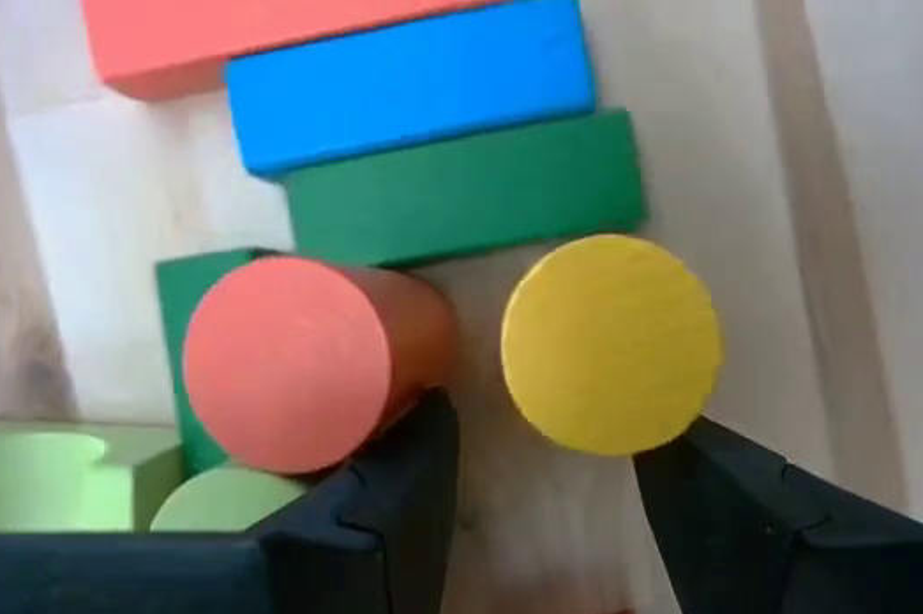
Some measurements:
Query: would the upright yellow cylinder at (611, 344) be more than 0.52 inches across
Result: Yes.
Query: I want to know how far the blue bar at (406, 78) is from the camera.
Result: 4.7 inches.
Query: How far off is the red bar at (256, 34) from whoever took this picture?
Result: 4.7 inches.
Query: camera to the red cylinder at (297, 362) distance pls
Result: 3.0 inches.
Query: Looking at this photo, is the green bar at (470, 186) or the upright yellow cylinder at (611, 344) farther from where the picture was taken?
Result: The green bar.
